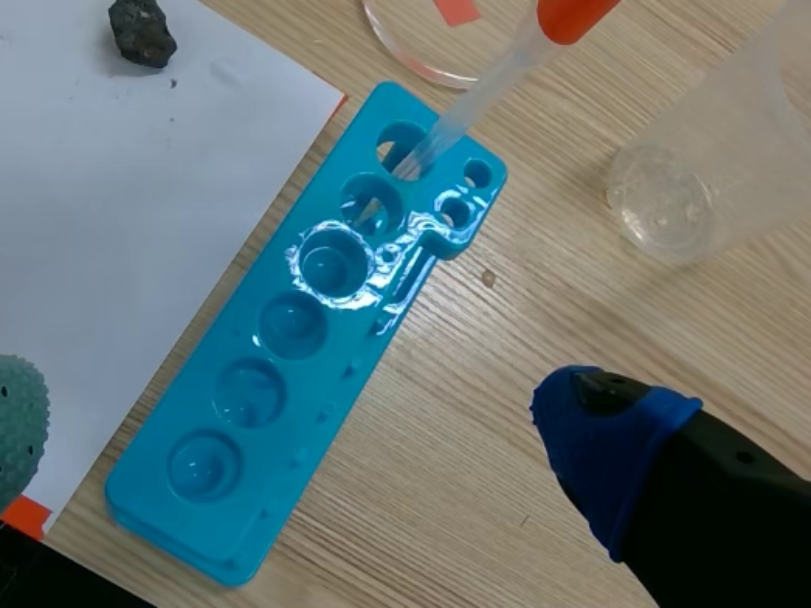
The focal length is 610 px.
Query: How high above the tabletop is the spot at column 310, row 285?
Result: 67mm.
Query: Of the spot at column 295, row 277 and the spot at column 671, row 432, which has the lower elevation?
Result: The spot at column 295, row 277.
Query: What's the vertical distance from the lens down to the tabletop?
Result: 230mm.
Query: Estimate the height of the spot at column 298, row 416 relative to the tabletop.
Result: 63mm.
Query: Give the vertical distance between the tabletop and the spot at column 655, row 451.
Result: 157mm.
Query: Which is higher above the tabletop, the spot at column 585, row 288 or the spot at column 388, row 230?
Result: The spot at column 388, row 230.
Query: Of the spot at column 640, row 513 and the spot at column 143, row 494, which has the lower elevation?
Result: The spot at column 143, row 494.
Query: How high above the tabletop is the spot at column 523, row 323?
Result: 0mm.
